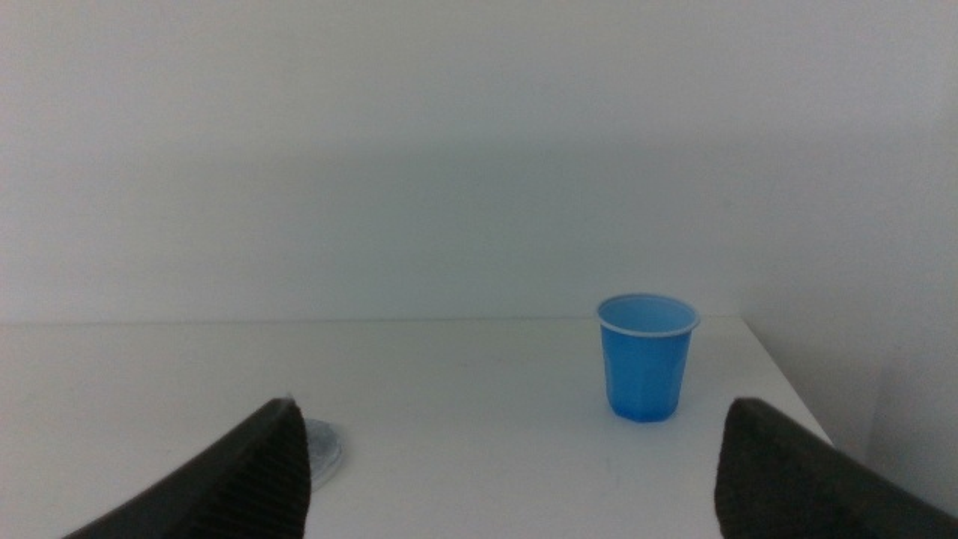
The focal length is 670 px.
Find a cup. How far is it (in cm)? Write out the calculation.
Position in the image: (650, 321)
Endpoints: (648, 294), (648, 421)
Span in pixels = 421 - 294 = 127 px
Physical span ≈ 9.1 cm
Distance = focal length × physical span / span in pixels = 670 × 9.1 / 127 = 48.0 cm
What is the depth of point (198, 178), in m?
0.626
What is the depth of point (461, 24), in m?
0.570
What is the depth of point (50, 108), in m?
0.611
